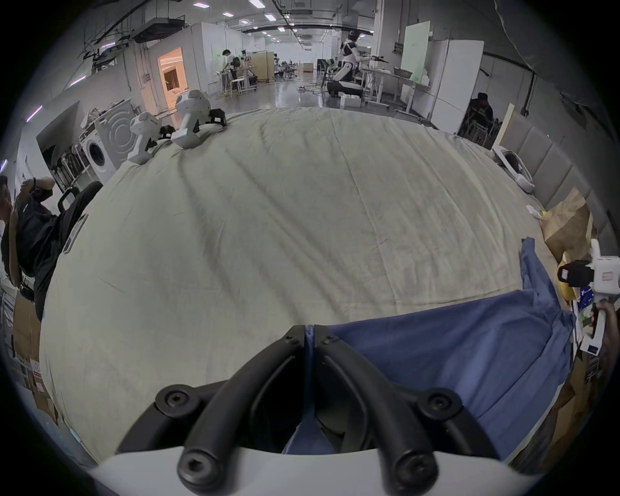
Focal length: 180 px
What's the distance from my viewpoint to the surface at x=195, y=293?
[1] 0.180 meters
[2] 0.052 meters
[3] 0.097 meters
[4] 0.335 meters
1
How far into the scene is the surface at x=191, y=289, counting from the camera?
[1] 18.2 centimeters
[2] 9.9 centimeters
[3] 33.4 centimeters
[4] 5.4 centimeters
1
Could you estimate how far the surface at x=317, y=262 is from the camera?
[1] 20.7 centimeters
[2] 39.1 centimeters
1
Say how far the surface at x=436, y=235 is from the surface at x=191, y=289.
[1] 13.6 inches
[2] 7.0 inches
1
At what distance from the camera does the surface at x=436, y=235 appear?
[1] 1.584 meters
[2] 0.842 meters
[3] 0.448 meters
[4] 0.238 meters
4
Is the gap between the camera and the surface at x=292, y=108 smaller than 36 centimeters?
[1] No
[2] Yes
1
